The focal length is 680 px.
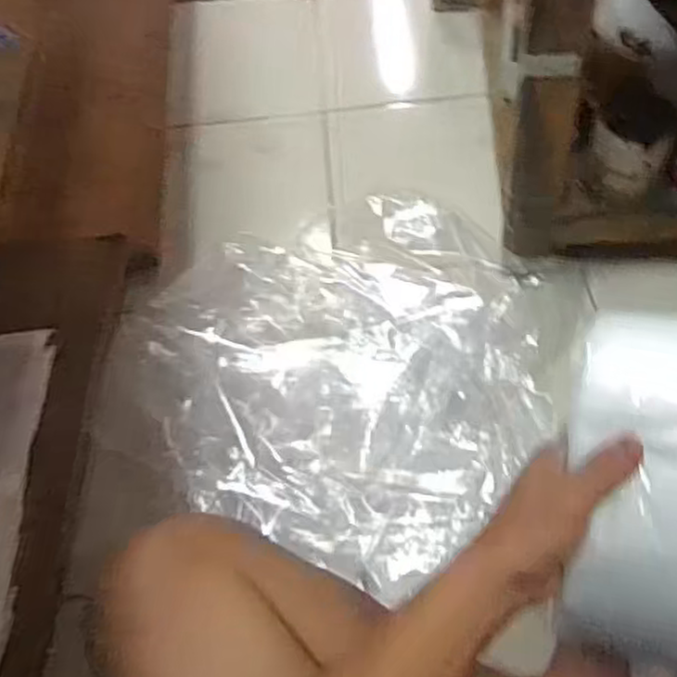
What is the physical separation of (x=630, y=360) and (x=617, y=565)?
12.2cm

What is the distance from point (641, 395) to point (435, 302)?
377 mm

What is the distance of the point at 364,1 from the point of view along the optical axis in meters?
1.061

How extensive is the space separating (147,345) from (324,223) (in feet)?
0.856

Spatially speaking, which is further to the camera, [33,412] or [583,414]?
[33,412]

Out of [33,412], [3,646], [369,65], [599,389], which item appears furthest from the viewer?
[369,65]

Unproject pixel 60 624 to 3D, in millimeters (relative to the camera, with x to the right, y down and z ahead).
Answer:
(-223, 237, 703)

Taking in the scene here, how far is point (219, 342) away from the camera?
76.0cm

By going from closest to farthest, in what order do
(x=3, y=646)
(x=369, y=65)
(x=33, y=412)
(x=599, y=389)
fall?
(x=599, y=389), (x=3, y=646), (x=33, y=412), (x=369, y=65)

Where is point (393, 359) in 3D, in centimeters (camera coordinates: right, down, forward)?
(6.6, 1.8, 73.3)

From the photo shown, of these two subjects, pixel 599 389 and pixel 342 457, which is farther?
pixel 342 457

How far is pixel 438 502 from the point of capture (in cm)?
70.2

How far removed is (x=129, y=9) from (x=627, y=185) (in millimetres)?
848

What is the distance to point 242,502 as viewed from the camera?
0.712m

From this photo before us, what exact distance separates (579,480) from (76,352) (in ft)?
1.903

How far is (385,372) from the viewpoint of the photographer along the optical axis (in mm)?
731

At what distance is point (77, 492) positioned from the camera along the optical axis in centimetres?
74.0

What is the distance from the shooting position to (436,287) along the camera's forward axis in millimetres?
778

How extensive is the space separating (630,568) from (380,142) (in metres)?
0.684

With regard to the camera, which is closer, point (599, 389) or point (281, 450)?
point (599, 389)

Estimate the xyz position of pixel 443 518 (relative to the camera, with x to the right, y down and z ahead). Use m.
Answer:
(0.112, 0.173, 0.698)

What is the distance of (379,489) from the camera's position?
0.697 metres

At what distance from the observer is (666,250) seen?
76.2 cm
